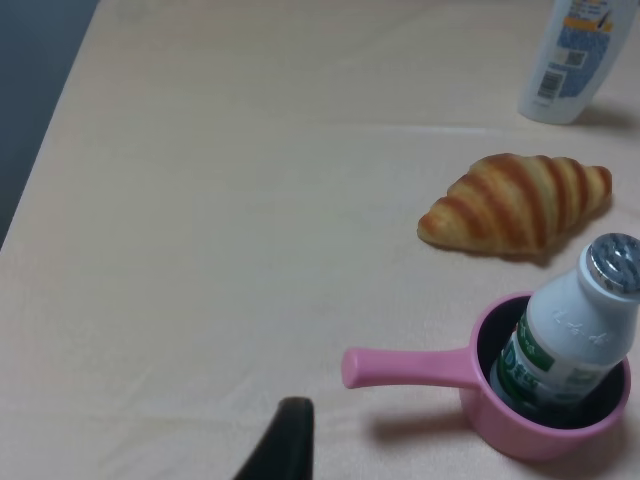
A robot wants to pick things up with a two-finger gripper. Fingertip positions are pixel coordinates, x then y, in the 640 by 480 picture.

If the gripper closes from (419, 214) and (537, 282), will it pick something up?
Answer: No

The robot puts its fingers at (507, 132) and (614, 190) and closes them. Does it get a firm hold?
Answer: No

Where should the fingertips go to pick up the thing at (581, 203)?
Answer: [[467, 167], [577, 232]]

